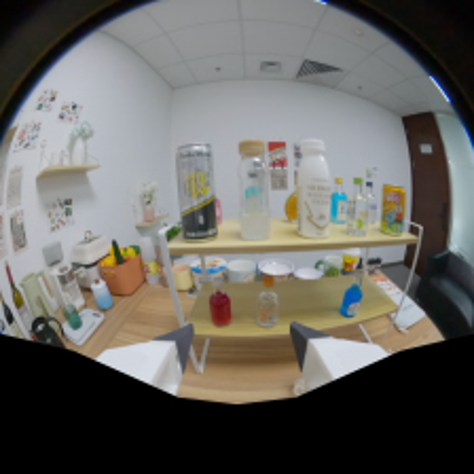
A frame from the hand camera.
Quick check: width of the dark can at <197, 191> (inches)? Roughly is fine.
2 in.

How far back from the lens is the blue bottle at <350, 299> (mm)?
292 mm.

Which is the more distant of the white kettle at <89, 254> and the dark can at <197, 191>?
The white kettle.

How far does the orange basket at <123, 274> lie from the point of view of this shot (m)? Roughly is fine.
0.63 m.

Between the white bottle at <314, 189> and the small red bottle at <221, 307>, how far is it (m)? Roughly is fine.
0.24 m.

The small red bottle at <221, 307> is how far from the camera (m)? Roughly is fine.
0.31 m.

